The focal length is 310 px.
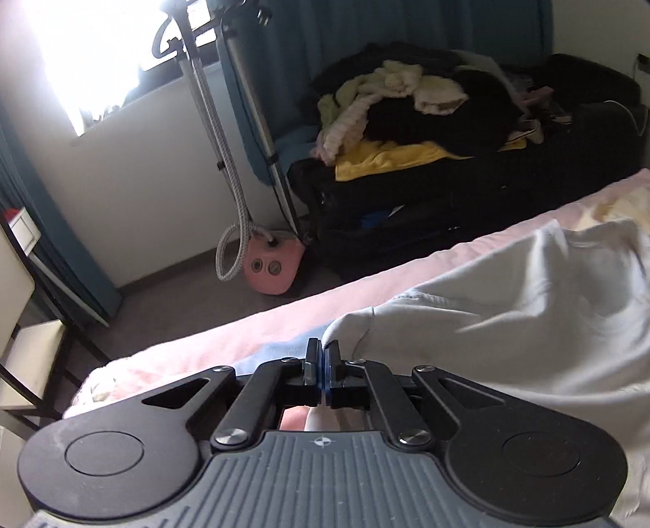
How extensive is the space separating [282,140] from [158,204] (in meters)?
0.609

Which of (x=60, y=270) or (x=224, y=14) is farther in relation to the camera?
(x=60, y=270)

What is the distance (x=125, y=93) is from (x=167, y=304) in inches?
37.13

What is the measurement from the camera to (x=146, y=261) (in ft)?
4.328

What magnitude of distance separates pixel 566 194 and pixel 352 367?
1.149 meters

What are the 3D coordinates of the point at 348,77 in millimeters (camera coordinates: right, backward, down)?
(83, -980, -674)

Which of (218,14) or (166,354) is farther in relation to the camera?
(218,14)

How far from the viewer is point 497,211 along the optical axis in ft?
2.808

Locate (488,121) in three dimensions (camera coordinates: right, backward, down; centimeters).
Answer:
(48.8, -76.8, -42.9)

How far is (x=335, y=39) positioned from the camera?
3.122ft

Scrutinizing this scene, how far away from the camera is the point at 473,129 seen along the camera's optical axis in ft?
2.514

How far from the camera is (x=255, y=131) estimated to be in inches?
32.70

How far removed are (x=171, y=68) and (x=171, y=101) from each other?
146mm

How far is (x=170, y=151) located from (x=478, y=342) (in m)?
1.224

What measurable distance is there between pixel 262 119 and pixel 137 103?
0.571 meters

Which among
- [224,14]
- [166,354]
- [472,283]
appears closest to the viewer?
[472,283]

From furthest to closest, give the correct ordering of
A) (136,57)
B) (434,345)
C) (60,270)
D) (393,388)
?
(60,270) → (136,57) → (434,345) → (393,388)

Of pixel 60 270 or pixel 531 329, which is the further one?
pixel 60 270

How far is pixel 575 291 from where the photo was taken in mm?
231

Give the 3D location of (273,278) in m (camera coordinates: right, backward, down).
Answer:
(-0.181, -1.089, 0.051)

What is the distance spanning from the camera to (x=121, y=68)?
87.4 centimetres

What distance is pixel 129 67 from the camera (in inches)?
34.62

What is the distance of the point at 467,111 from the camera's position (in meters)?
0.760
